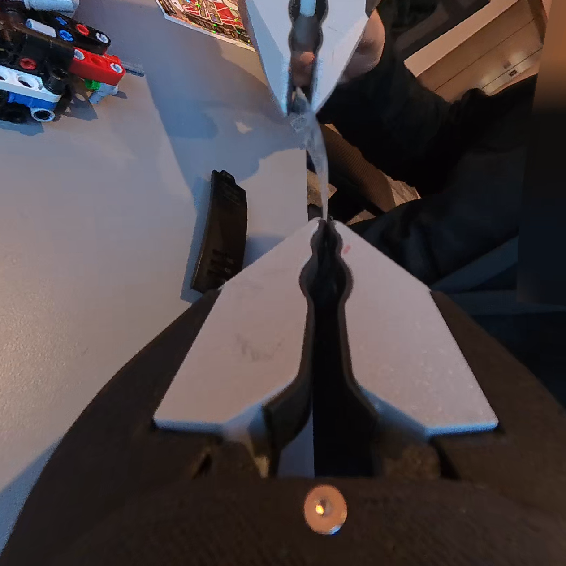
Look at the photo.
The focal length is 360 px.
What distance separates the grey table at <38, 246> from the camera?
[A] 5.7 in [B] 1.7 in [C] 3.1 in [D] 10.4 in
A

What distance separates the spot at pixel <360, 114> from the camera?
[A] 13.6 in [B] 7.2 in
A

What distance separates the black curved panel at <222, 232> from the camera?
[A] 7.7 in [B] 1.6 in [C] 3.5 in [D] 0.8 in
A

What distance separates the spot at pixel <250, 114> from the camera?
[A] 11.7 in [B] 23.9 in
A

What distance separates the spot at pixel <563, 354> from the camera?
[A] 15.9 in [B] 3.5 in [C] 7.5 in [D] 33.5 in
C

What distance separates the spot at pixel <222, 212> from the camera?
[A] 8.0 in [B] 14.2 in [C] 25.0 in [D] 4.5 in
A

